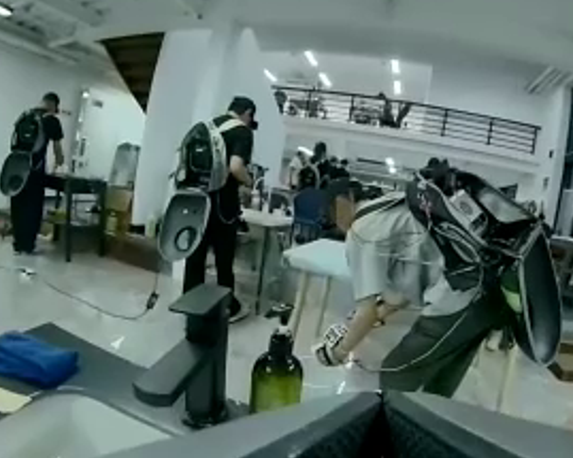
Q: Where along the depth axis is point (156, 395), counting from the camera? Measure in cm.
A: 30.3
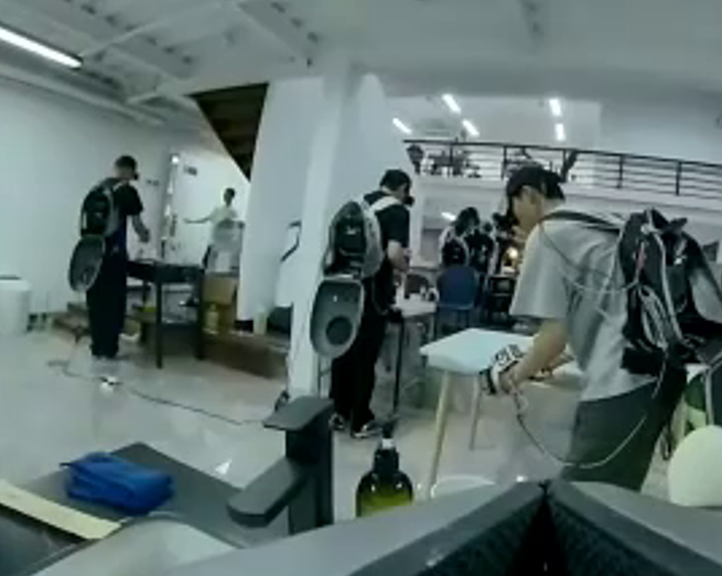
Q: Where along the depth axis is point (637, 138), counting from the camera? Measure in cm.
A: 469.4
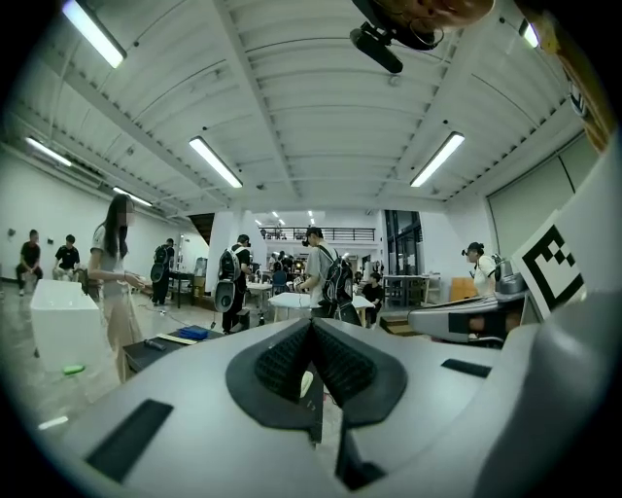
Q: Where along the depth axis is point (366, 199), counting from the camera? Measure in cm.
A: 352.8
